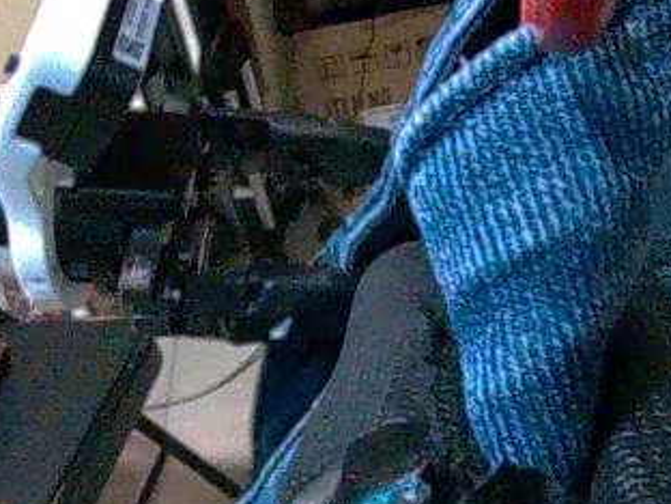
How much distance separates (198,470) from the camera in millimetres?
1123

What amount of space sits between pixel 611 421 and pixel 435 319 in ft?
0.054

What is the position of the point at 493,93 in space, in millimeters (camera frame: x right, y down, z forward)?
(11, -11, 59)

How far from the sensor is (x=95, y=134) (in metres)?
0.247

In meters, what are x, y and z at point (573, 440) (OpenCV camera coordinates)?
(0.017, 0.014, 0.061)

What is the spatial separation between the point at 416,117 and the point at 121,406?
890mm

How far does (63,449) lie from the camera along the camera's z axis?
0.872m

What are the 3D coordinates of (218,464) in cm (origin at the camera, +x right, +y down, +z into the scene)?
(-15.4, 28.5, 120.8)

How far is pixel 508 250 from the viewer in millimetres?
61

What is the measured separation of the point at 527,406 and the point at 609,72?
0.94 inches

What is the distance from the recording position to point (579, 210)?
0.059m

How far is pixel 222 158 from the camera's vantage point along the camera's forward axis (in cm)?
28.8

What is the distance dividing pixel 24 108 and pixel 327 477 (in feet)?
0.671

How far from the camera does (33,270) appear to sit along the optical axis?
271 mm

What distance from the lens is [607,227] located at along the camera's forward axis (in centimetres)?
5.9

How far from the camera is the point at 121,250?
266 mm
